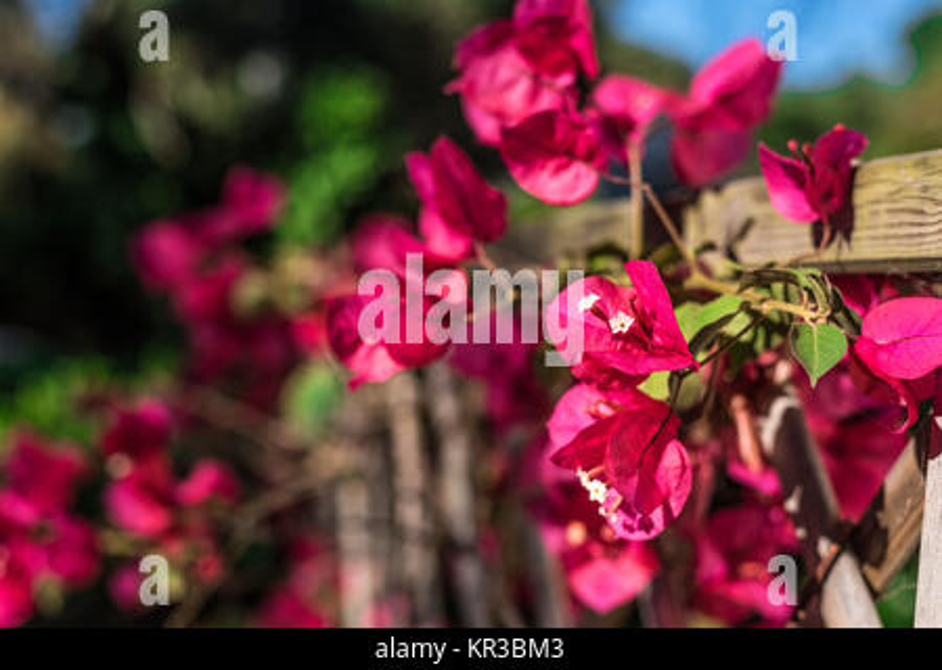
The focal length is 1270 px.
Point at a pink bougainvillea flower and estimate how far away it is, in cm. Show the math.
Position in the image: (693, 112)
Edge pixels: (601, 132), (773, 95)
Apparent size = sqrt((773 - 601)**2 + (132 - 95)**2) = 176 px
True size ~ 6.6 cm
Distance from the camera = focal length * true size / apparent size = 1270 * 6.6 / 176 = 47.6 cm
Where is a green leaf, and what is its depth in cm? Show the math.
Position in the image: (706, 315)
Edge pixels: (679, 323), (742, 300)
Apparent size = sqrt((742 - 679)**2 + (323 - 300)**2) = 67 px
True size ~ 2.0 cm
Distance from the camera = focal length * true size / apparent size = 1270 * 2.0 / 67 = 37.9 cm
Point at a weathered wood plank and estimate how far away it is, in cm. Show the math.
Position in the image: (817, 518)
Edge pixels: (775, 403), (857, 627)
Apparent size = sqrt((857 - 775)**2 + (627 - 403)**2) = 239 px
True size ~ 8.0 cm
Distance from the camera = focal length * true size / apparent size = 1270 * 8.0 / 239 = 42.5 cm
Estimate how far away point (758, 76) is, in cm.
46.7
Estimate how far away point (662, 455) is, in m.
0.374
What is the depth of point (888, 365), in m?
0.359
